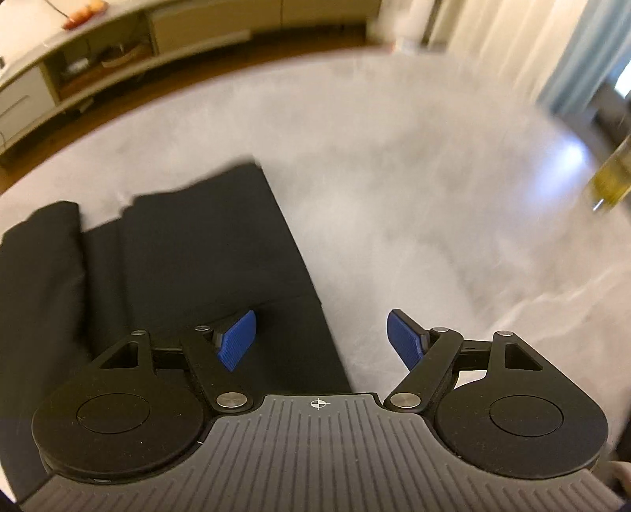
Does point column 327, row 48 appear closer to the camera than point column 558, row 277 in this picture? Nope
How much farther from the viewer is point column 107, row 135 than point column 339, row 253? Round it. 4 cm
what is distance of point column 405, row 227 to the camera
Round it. 22 cm
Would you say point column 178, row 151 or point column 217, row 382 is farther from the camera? Point column 178, row 151
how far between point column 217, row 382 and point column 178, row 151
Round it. 23 cm
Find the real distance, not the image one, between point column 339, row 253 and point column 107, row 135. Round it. 28 cm
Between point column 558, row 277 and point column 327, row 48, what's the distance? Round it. 152 cm
